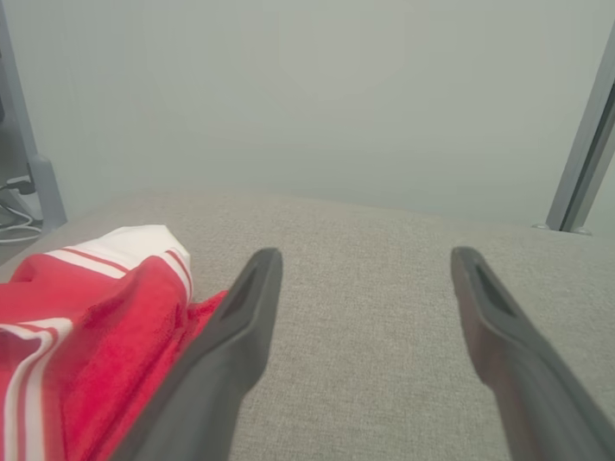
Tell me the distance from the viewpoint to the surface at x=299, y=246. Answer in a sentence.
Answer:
It's about 36.4 cm away.
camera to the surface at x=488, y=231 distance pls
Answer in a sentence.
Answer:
That's 40.7 cm.
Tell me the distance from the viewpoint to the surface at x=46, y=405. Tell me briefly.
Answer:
16.7 cm.
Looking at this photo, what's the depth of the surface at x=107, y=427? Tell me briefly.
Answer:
Roughly 17.8 cm.
